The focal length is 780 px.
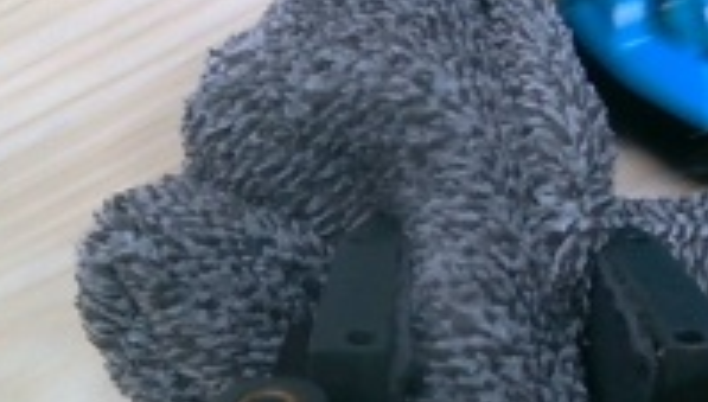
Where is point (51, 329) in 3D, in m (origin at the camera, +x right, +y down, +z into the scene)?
(-0.049, 0.021, 0.130)

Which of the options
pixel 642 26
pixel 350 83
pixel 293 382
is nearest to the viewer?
pixel 293 382

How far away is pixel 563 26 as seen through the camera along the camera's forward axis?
11.8cm

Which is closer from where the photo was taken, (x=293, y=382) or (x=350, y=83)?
(x=293, y=382)

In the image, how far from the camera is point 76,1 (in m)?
0.157

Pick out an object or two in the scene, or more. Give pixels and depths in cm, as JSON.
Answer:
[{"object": "grey knitted cloth", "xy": [432, 112], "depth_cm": 9.0}]

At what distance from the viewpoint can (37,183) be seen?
141 millimetres

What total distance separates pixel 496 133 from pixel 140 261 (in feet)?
0.143

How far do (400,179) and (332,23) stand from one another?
22 mm

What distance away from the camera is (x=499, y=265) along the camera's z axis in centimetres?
8.4

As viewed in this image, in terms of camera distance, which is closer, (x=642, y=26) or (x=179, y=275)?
(x=179, y=275)

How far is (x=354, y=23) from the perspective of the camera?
0.315 feet

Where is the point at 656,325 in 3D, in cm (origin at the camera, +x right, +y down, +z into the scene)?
(2.9, 1.2, 7.0)

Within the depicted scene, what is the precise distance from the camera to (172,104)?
0.145 meters

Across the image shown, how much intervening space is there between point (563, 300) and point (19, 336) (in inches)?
3.57

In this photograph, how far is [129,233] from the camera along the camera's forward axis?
91 millimetres

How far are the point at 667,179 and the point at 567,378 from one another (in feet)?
0.176

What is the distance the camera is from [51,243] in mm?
136
